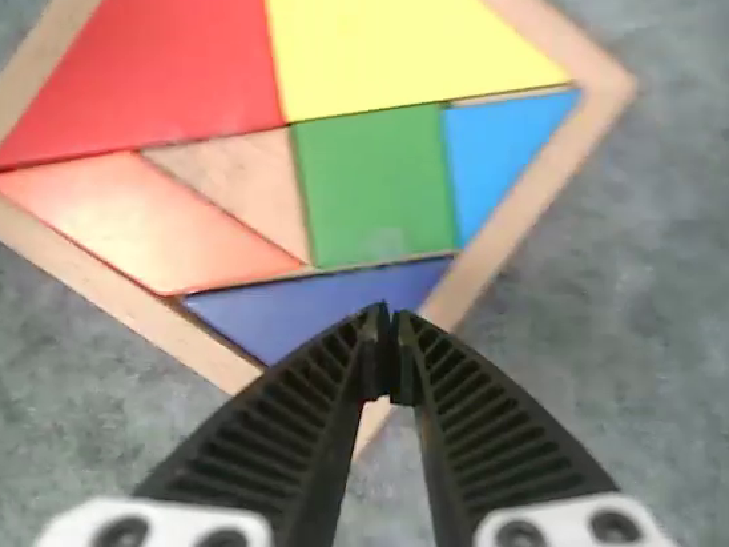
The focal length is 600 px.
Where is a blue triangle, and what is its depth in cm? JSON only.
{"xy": [494, 140], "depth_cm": 14.5}
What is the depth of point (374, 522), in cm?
16.2
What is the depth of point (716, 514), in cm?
16.8
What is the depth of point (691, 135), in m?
0.157
